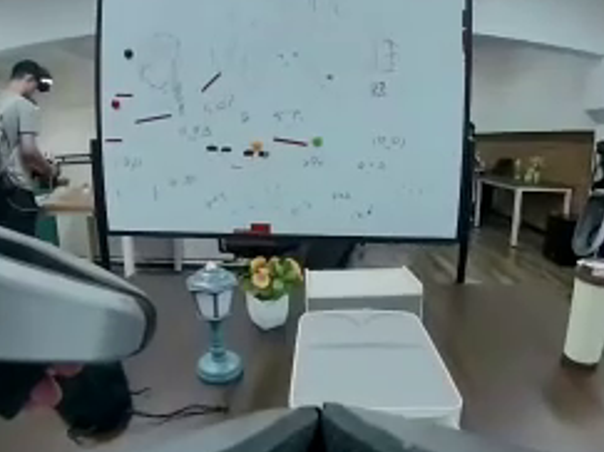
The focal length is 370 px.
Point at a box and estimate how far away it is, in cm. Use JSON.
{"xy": [381, 286], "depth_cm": 77.6}
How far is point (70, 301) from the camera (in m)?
0.112
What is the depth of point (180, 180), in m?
1.141
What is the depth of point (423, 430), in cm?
8.9
